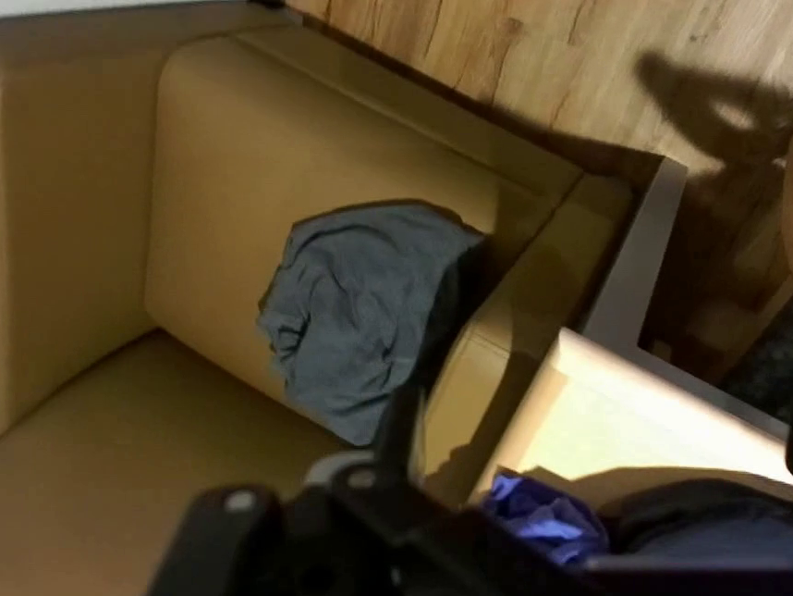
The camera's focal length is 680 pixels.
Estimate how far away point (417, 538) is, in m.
0.092
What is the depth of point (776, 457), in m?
0.529
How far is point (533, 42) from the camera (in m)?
1.201
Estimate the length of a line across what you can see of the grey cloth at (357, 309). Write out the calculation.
True span ≈ 33.6 cm
Edge pixels: (304, 408), (416, 203)
Span in pixels = √((416 − 304)² + (408 − 203)²) = 234 px
